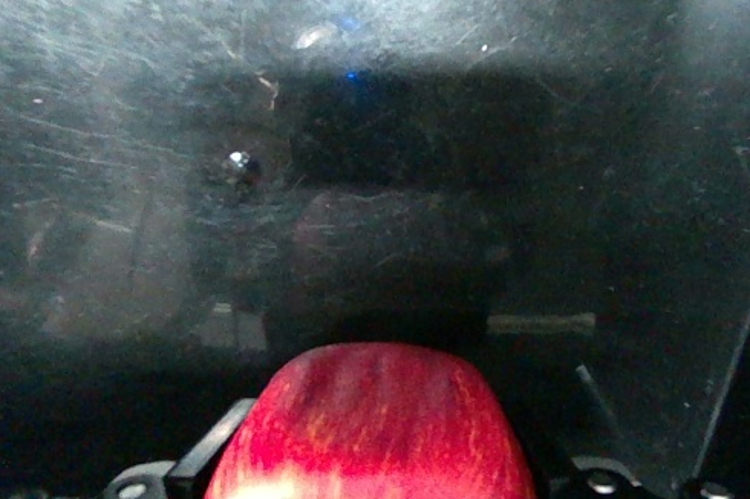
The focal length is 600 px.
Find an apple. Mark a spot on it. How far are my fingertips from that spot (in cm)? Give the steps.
Where the fingertips would meet: at (383, 419), depth ~ 16.4 cm
Apple: at (374, 449), depth ~ 10.6 cm
Ahead = object depth - fingertip depth = 10.6 - 16.4 = -5.8 cm
Right of the fingertips ~ 0.2 cm
Down from the fingertips ~ -1.6 cm
Straight-line distance = sqrt(ahead**2 + right**2 + down**2) = sqrt((-5.8)**2 + 0.2**2 + (-1.6)**2) = 6.0 cm
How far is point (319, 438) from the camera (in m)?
0.108
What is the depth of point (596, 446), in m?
0.190
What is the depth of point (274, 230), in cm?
15.6
